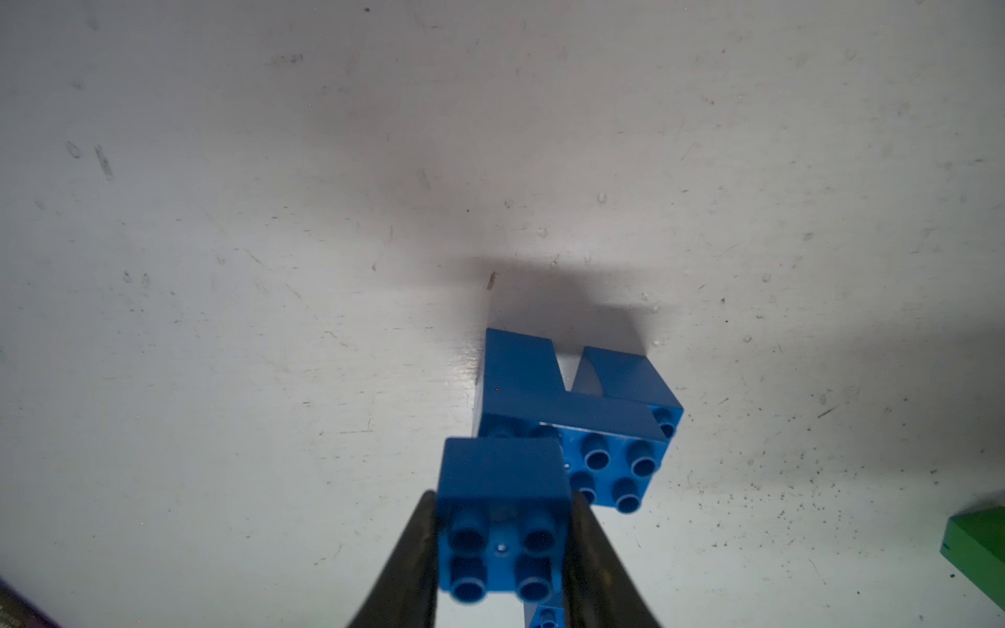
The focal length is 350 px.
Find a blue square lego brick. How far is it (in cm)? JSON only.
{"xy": [504, 495], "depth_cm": 8.2}
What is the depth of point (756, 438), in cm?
19.0
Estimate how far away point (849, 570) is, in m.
0.23
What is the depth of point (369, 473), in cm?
19.6
